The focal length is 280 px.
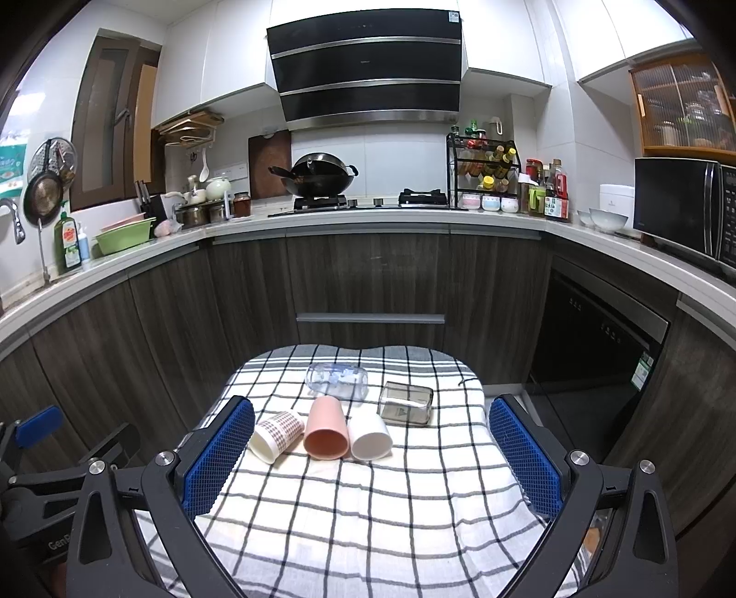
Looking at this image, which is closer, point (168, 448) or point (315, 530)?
point (315, 530)

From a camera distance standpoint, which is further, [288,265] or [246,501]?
[288,265]

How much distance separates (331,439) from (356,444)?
2.23 inches

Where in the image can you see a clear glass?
[338,381]

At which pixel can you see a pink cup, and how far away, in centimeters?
[325,435], 44.5 centimeters

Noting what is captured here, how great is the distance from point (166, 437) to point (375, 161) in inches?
62.47

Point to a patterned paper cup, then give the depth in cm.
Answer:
[276, 435], 41.2 cm

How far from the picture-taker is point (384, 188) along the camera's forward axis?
4.605ft

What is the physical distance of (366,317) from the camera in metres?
1.096

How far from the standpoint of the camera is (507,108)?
3.501ft

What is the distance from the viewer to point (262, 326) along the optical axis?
3.815 feet

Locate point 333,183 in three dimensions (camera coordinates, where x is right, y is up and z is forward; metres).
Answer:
(-0.162, 0.564, 1.104)

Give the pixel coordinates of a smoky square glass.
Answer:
(407,404)

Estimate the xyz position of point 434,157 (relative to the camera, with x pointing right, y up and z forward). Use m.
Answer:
(0.335, 0.837, 1.297)

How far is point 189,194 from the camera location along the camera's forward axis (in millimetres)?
1277

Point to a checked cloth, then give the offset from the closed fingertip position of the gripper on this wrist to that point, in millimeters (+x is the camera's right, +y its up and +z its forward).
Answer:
(368, 506), offset (-5, -241, 214)

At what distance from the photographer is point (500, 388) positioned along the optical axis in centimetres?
117.5

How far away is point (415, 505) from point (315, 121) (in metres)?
1.578

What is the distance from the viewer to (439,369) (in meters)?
0.659

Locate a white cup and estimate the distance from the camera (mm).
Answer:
[369,436], 408 mm

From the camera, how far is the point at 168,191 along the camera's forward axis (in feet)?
4.288

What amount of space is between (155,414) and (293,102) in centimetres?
150.1

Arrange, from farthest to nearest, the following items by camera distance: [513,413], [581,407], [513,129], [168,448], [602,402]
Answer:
[513,129]
[168,448]
[581,407]
[602,402]
[513,413]
